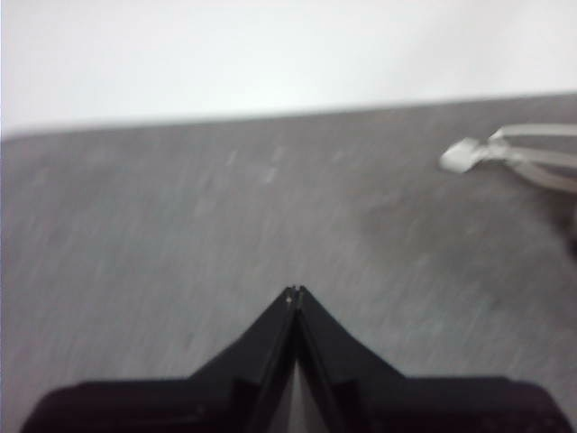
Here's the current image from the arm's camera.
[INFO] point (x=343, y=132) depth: 621 mm
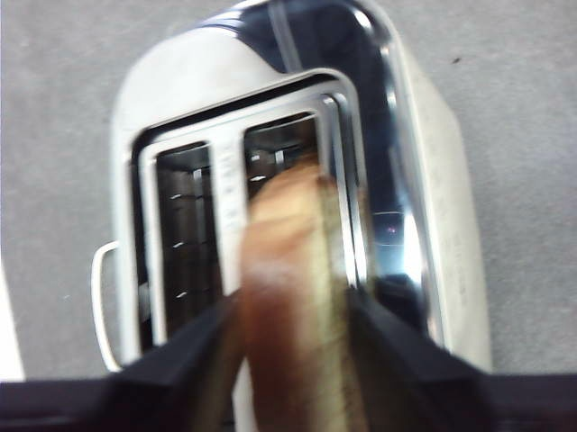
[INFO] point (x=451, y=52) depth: 304 mm
